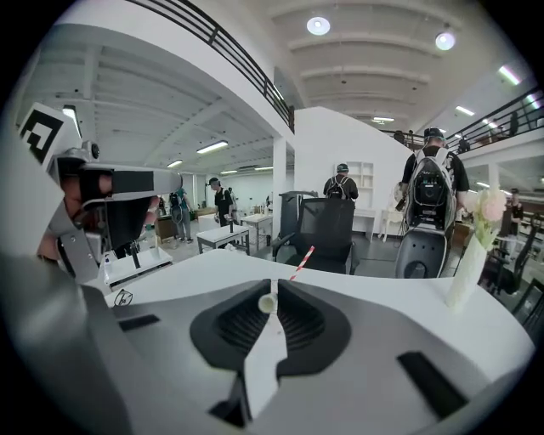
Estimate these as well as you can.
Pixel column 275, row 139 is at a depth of 2.91m.
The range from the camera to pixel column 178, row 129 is 2.26m.
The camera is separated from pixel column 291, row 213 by 2.56m.
